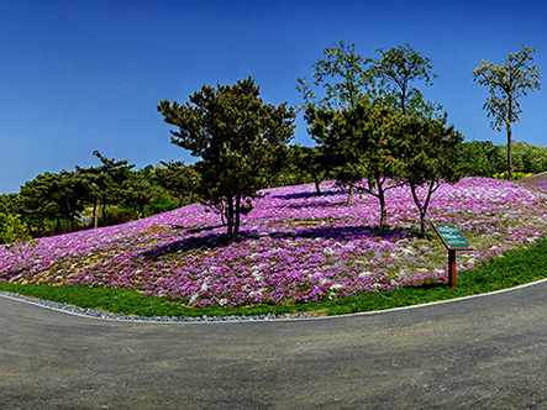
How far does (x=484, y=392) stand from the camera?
6.65 meters

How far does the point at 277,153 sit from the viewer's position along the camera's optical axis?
26489 mm

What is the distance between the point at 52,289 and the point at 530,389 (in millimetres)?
22951

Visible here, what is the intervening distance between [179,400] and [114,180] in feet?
215

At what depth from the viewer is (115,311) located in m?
18.2

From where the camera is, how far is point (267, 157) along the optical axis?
26.5 meters

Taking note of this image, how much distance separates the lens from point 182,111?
2613 centimetres

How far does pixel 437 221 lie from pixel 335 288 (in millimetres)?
12653

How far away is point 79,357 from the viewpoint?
10.2 m

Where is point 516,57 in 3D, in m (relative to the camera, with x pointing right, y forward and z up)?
(25.80, 51.87, 15.63)

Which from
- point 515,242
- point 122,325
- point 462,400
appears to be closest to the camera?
point 462,400

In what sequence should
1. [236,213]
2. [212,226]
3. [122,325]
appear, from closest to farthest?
[122,325] → [236,213] → [212,226]

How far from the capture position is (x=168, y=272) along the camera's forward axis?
75.7 ft

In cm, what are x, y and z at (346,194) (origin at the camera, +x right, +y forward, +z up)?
(602, 4129, 85)

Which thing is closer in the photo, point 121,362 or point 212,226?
point 121,362

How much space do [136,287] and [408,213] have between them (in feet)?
51.6

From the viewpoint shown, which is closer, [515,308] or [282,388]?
[282,388]

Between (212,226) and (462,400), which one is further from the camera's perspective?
(212,226)

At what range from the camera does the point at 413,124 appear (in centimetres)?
2201

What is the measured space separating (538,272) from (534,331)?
7.69 metres

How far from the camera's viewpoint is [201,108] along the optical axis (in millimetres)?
26237

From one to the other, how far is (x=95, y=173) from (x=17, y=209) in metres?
14.0

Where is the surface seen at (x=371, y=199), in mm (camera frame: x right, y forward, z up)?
(7194, 36899, 405)
